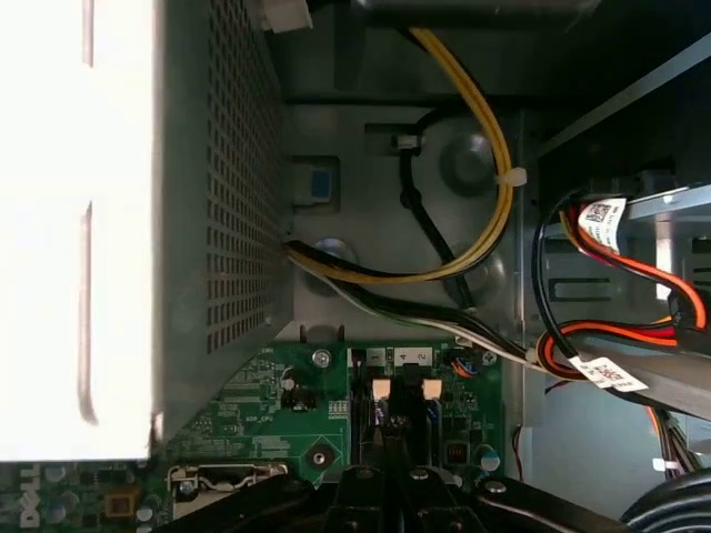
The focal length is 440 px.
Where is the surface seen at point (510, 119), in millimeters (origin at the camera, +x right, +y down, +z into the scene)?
(72, -71, 203)

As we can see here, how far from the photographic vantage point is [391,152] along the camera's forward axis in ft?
0.668

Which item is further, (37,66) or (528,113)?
(528,113)

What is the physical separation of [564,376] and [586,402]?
0.154ft

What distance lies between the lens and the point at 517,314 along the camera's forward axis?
20.4cm

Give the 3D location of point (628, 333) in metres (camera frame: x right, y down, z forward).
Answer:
(0.088, 0.020, 0.141)

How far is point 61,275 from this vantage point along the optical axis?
47mm

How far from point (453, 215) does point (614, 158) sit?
7.4cm

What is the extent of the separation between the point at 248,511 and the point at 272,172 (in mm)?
95

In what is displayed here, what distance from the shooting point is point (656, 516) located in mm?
144

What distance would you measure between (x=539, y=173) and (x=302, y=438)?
15.7cm

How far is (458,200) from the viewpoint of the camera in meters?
0.205

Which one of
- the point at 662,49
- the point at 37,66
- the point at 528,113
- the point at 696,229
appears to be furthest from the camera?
the point at 528,113

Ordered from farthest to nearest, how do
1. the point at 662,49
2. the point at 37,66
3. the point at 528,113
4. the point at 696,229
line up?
1. the point at 528,113
2. the point at 696,229
3. the point at 662,49
4. the point at 37,66

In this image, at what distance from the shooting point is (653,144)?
4.96 inches

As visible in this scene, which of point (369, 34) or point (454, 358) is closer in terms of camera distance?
point (369, 34)

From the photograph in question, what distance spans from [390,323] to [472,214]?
2.50 inches

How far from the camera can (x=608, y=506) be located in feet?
0.693

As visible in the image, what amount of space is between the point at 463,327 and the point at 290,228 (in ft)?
0.279

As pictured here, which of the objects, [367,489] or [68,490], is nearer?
[367,489]

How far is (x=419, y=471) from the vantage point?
110mm

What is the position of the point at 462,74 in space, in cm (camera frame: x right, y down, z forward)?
(3.0, -5.4, 12.0)

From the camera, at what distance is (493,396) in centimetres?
19.3
